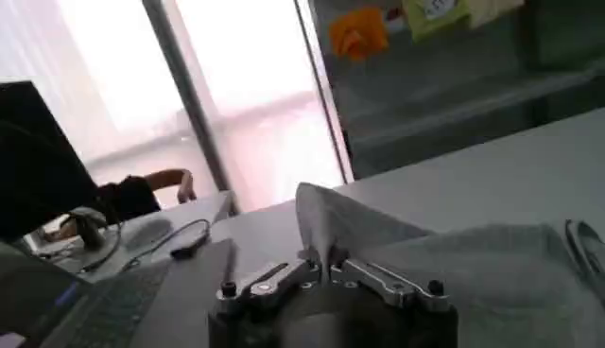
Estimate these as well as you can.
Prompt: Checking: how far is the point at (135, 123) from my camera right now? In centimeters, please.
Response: Around 177 centimeters.

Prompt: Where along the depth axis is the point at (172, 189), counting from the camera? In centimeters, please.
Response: Around 184 centimeters.

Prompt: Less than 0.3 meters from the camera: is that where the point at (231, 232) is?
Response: No.

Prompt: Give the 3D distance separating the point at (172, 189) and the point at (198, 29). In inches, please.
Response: Around 35 inches.

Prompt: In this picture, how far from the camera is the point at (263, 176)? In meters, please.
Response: Around 1.83 meters.

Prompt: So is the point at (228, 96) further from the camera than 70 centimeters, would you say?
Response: Yes.

